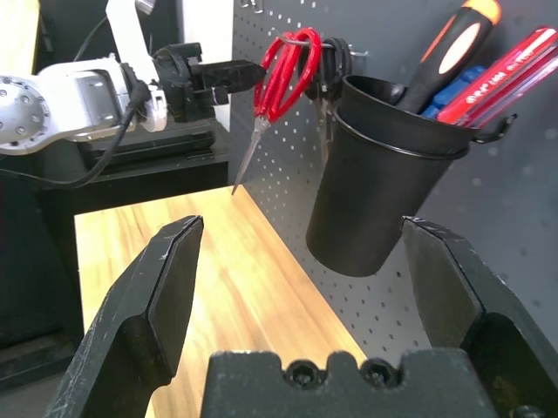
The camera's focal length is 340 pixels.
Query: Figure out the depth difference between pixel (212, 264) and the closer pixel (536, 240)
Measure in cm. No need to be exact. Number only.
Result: 28
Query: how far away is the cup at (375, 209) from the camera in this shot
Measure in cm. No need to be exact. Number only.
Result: 20
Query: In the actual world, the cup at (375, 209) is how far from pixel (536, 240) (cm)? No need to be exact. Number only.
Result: 11
